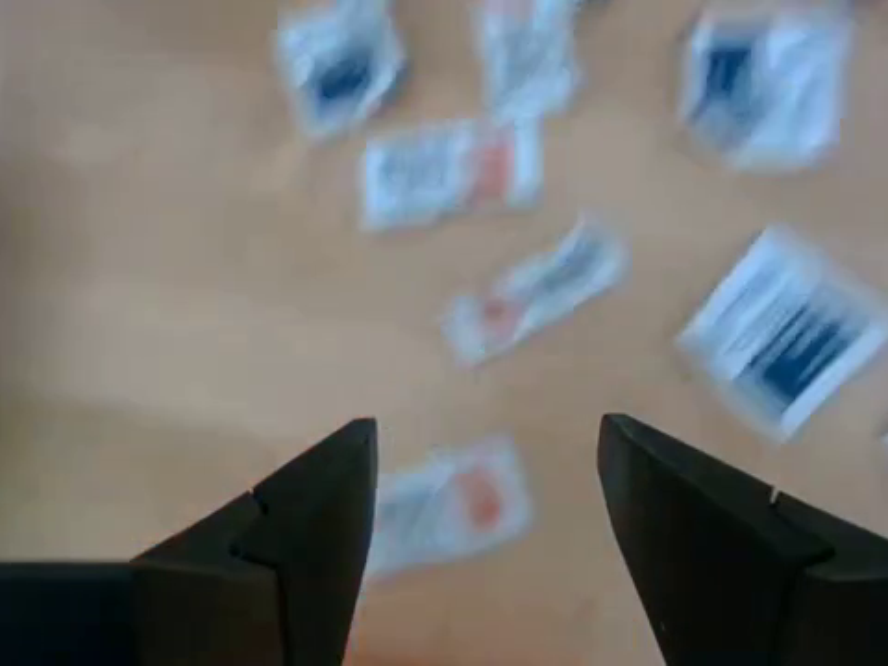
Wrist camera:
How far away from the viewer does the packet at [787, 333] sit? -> 0.193 m
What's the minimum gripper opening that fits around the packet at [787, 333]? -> 0.049 m
